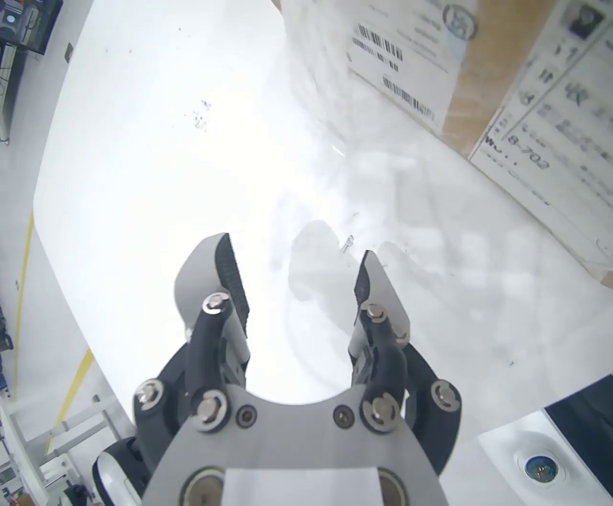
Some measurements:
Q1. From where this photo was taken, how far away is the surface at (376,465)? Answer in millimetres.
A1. approximately 52 mm

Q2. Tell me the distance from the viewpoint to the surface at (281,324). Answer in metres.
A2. approximately 0.187 m

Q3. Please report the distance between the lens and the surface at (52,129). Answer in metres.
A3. approximately 0.322 m

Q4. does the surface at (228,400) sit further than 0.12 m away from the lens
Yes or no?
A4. no

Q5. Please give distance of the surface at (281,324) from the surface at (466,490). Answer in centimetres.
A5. approximately 17.9 cm

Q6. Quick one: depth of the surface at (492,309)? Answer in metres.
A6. approximately 0.125 m

